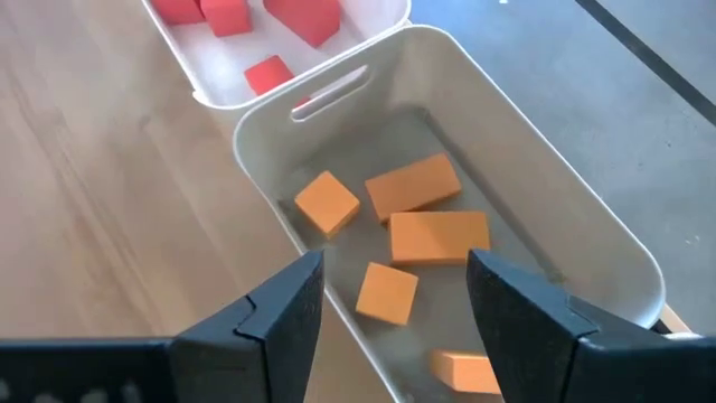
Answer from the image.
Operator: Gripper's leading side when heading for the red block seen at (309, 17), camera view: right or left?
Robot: left
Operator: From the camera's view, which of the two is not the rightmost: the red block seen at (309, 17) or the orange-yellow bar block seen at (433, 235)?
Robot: the red block
